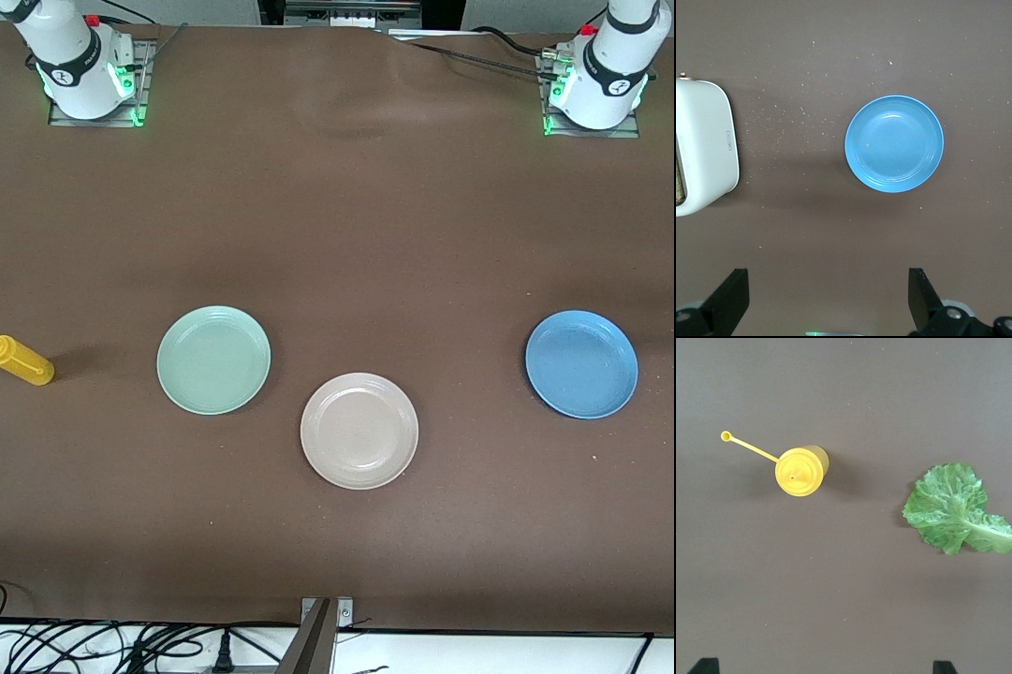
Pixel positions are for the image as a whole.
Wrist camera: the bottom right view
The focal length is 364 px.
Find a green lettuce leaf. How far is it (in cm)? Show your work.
Pixel: (959, 511)
Opposite edges: (922, 476), (989, 552)
Span in pixels = √((989 − 922)² + (552 − 476)²) = 101 px
Actual span ≈ 14.1 cm
Depth = focal length × actual span ÷ span in pixels = 364 × 14.1 ÷ 101 = 50.8 cm
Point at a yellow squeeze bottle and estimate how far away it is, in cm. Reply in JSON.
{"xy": [797, 469], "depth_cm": 34.5}
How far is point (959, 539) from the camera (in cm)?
50.2
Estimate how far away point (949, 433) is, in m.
0.48
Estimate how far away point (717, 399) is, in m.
0.47
